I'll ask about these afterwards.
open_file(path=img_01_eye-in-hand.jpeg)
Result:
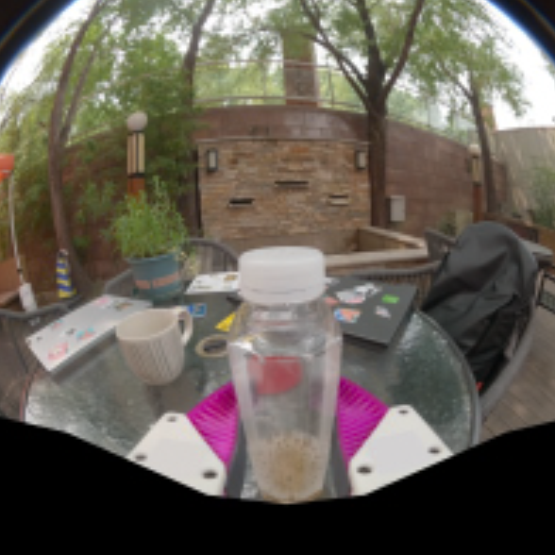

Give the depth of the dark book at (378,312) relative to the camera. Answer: 41 centimeters.
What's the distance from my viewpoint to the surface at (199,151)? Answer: 300 centimeters.
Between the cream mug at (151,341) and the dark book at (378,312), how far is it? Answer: 36 centimeters.
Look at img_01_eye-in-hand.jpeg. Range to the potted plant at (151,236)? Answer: 55 centimeters.
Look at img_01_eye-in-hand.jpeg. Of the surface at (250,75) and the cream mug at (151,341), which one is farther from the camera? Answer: The surface at (250,75).
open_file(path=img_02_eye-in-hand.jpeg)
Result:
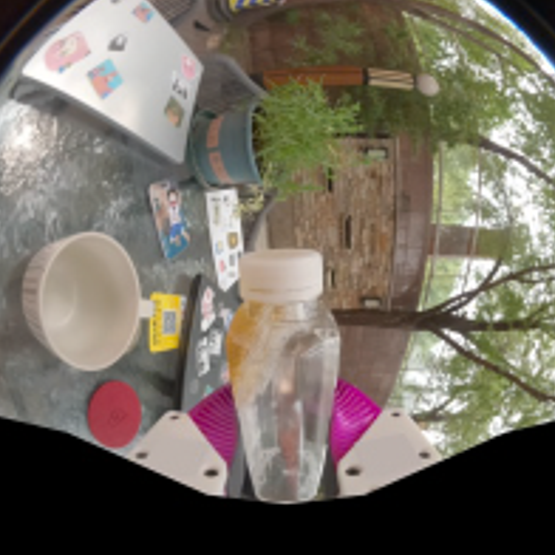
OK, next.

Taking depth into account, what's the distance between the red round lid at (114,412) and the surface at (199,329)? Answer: 22 centimeters.
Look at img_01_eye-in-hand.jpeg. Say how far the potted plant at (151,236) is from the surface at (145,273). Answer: 9 centimeters.
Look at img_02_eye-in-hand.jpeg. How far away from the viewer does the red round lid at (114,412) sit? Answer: 21 centimeters.
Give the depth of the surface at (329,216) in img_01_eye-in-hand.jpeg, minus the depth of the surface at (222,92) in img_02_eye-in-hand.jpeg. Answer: 321 centimeters.
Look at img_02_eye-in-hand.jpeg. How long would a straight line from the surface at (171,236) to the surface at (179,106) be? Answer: 21 centimeters.
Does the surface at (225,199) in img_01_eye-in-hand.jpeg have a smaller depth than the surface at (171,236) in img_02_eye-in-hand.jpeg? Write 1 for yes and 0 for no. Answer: 0
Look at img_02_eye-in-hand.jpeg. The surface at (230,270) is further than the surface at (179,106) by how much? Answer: 27 centimeters.
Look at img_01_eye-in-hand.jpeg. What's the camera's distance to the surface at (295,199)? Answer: 348 centimeters.
